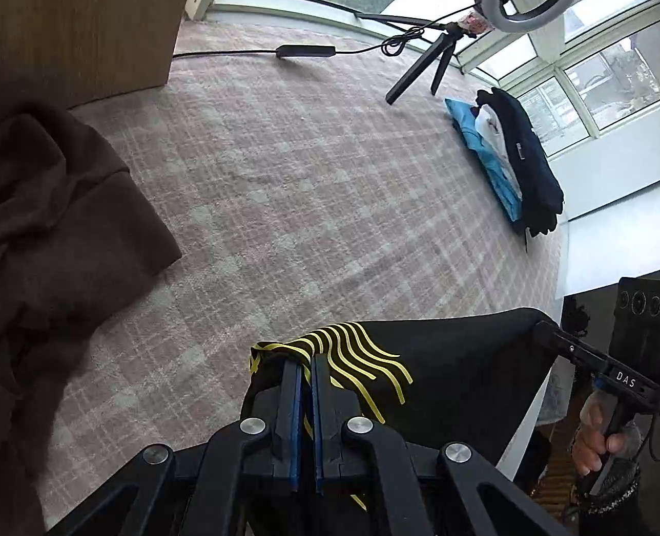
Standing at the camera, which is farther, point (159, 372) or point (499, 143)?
point (499, 143)

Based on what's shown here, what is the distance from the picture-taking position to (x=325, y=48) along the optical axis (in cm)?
30.3

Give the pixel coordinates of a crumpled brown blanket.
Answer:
(15, 251)

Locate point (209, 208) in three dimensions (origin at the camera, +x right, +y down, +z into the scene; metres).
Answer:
(-0.076, -0.039, 0.188)

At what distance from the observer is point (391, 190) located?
0.309 metres

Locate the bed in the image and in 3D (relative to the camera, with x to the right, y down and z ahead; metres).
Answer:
(291, 178), at (-0.029, -0.069, 0.236)

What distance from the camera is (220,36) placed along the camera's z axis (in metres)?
0.240

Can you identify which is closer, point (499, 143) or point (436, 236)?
point (436, 236)

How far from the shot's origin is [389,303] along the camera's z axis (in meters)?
0.258

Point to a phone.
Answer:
(644, 327)

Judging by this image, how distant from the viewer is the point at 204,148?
0.650ft

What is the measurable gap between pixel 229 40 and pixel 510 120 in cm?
49.4

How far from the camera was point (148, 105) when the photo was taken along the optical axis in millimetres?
179

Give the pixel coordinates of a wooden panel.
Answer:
[55,9]

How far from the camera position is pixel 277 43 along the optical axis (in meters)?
0.288

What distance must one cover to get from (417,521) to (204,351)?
147 millimetres

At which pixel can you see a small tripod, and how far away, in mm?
[421,68], 384 mm

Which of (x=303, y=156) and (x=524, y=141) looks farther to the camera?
(x=524, y=141)

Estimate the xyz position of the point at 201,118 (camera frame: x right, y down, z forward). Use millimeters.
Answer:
(-94, -114, 203)

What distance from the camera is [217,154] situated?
203mm

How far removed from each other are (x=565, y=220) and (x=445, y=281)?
1.265 metres

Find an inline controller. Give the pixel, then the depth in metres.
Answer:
(306, 51), 0.289 metres

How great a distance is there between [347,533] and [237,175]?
22.8 cm
